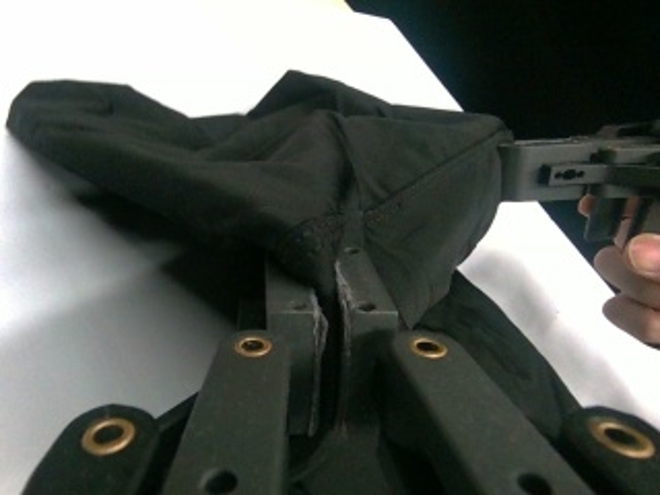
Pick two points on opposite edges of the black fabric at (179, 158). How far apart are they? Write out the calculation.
Real size ≈ 18.1 cm
Edges: (8, 119), (485, 228)
Size in pixels = sqrt((485 - 8)^2 + (228 - 119)^2) = 489 px
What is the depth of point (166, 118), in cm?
17.0
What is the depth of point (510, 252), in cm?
30.7
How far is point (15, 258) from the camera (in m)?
0.125
